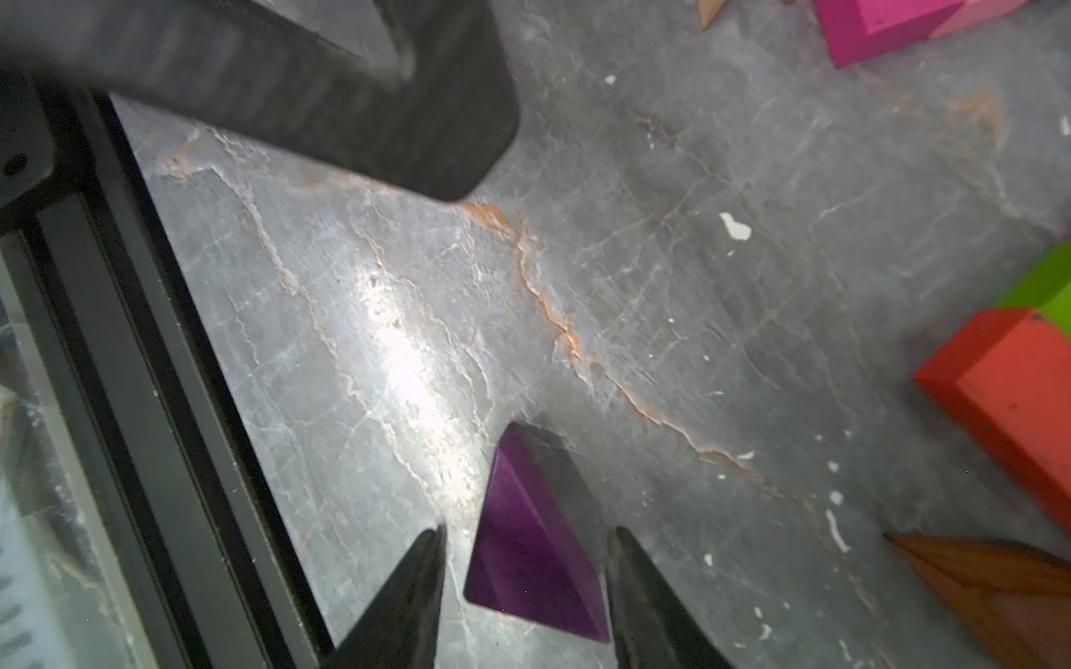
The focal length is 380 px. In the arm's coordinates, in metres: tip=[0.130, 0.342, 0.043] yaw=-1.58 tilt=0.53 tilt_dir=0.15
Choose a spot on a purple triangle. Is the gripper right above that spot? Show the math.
Purple triangle: at (530, 568)
Spot straight below the gripper: (528, 536)
Offset right in the picture ≈ 0.000 m
Offset up in the picture ≈ -0.007 m
Picture right, in the arm's axes = (cos(yaw), sin(yaw)) = (cos(-1.58), sin(-1.58)) = (-0.009, -1.000)
Picture up, in the arm's axes = (-sin(yaw), cos(yaw)) = (1.000, -0.009)
Move = offset right × picture right + offset up × picture up = 0.000 × (-0.009, -1.000) + (-0.007) × (1.000, -0.009) = (-0.007, 0.000) m
New position = tip + move = (0.130, 0.342) + (-0.007, 0.000) = (0.123, 0.342) m
Length of the move = √((-0.007)² + 0.000²) = 0.007 m
Lined up (within 0.02 m)? 0.007 < 0.02, so yes
